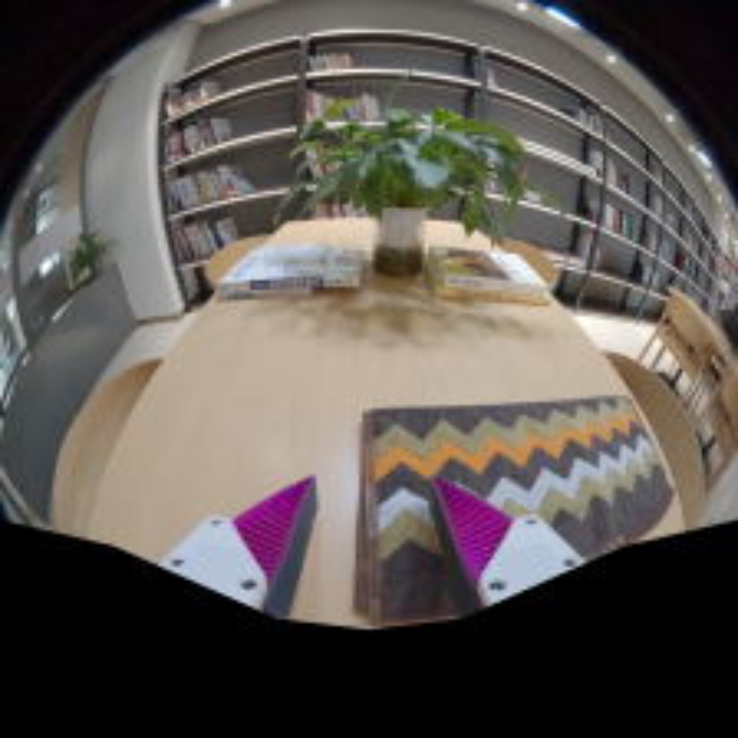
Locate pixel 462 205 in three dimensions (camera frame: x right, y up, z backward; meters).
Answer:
(0.670, 1.166, -1.761)

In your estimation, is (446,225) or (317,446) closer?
(317,446)

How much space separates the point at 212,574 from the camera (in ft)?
0.20

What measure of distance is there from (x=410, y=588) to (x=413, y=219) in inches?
19.99

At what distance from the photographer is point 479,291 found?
448 millimetres

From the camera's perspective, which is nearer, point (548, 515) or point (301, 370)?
point (548, 515)

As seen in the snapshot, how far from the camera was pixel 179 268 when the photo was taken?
172.9 centimetres

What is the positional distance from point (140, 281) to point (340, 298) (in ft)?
7.34

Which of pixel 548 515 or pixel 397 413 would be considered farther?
pixel 397 413

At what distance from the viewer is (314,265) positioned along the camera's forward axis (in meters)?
0.49

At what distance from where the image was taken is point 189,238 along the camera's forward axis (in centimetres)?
169.4

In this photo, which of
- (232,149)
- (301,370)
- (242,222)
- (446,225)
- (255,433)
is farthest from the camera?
(242,222)

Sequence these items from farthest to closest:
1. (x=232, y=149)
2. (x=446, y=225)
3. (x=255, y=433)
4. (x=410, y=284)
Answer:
(x=232, y=149), (x=446, y=225), (x=410, y=284), (x=255, y=433)

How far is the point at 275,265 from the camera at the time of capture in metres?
0.49

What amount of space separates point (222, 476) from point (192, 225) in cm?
217.6

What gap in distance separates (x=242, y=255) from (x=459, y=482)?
860 millimetres

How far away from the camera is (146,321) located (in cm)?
191.5

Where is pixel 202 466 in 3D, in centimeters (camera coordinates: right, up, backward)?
(-15.8, -9.3, -22.7)

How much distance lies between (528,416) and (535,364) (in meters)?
0.12

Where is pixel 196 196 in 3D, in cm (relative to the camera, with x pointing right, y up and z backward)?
(-122.6, 121.5, -147.2)

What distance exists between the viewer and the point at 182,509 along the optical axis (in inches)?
7.51

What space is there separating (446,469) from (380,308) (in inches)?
11.00

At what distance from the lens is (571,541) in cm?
14.9
